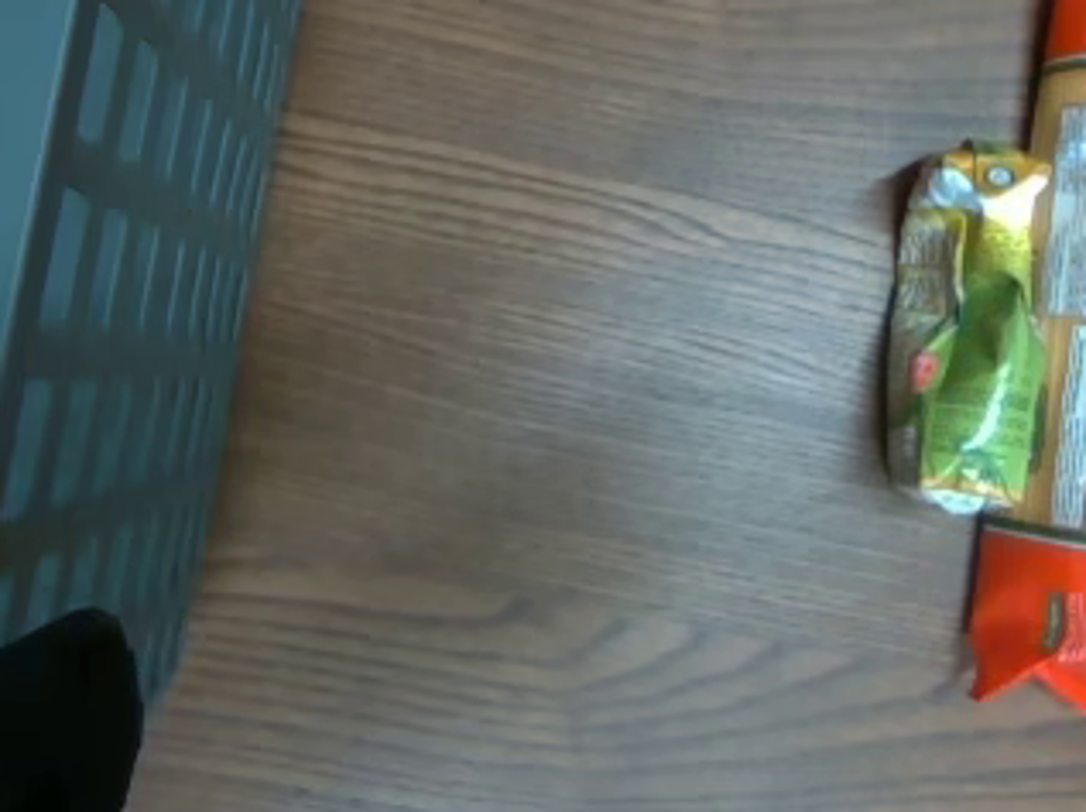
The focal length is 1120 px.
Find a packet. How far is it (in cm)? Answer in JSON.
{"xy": [960, 313], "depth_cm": 39.7}
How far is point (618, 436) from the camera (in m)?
0.430
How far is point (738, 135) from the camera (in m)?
0.445
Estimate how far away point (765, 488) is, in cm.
43.4
